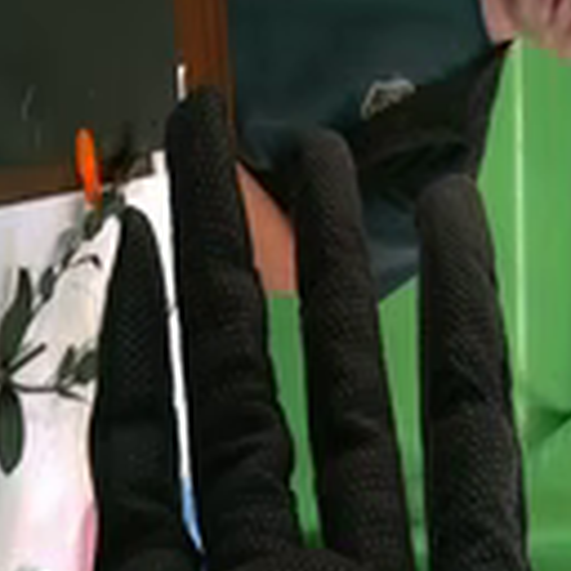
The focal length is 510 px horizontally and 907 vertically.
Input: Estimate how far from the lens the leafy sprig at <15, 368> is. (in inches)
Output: It's roughly 7.4 inches from the lens.
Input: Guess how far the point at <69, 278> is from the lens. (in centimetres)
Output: Somewhere near 22.0 centimetres.
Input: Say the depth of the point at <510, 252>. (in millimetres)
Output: The camera is 1315 millimetres from the point at <510, 252>.
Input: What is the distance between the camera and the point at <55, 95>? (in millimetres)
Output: I'd estimate 216 millimetres.
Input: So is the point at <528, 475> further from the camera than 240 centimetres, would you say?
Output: no
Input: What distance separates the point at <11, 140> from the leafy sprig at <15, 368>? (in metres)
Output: Looks like 0.047 metres.
